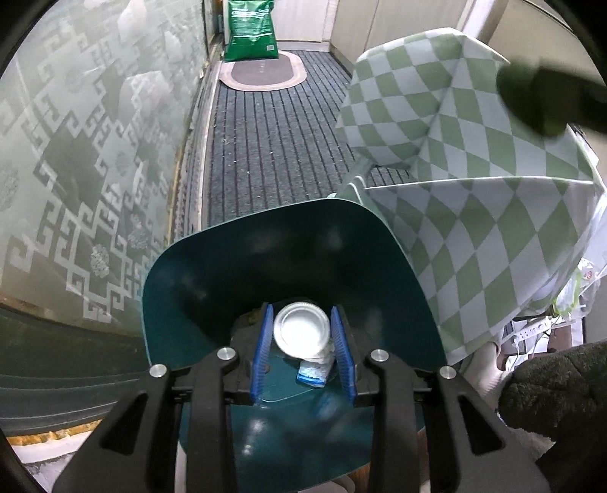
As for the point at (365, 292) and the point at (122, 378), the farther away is the point at (365, 292).
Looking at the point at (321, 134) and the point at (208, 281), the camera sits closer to the point at (208, 281).
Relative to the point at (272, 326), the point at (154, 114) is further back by 13.9 centimeters.
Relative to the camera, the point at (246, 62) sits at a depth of 82.1 centimeters.
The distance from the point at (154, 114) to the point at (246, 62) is 90.5 centimeters.
